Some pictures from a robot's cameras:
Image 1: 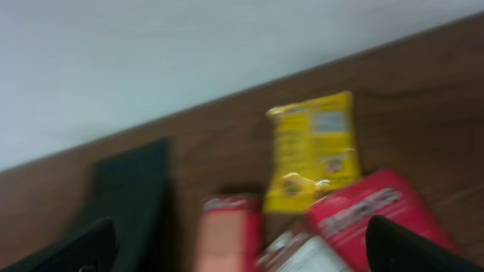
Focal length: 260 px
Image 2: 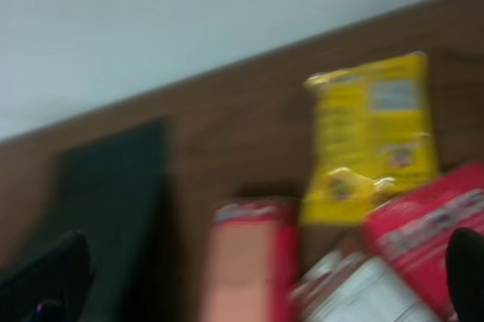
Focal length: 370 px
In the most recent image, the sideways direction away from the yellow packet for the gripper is left.
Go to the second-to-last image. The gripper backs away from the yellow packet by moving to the left.
